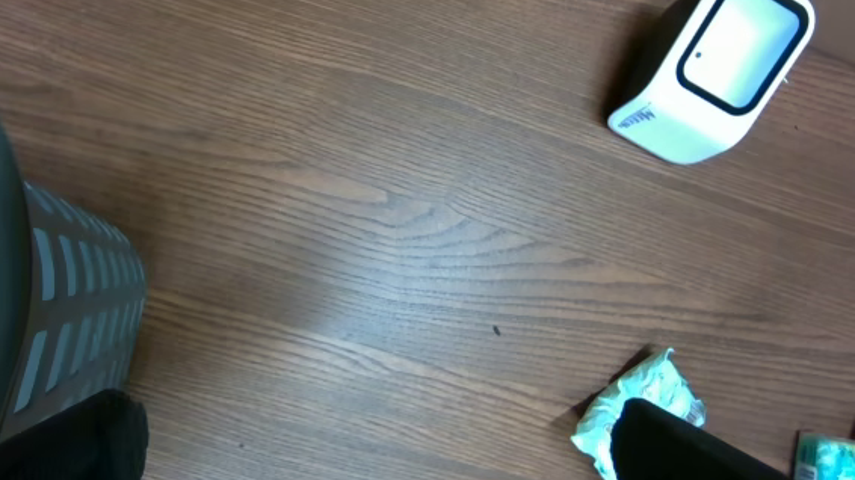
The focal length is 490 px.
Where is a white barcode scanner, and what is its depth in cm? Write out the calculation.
Location: (731, 33)
Edges: (656, 28), (766, 102)
Apparent span = sqrt((766 - 656)^2 + (102 - 28)^2) = 133 px
Actual span ≈ 10.3 cm
Depth = focal length * actual span / apparent span = 490 * 10.3 / 133 = 37.9 cm
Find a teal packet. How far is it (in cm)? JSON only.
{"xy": [827, 455], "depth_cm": 42.5}
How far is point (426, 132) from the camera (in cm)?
40.3
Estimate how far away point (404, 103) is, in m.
0.401
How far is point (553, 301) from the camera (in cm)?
41.6
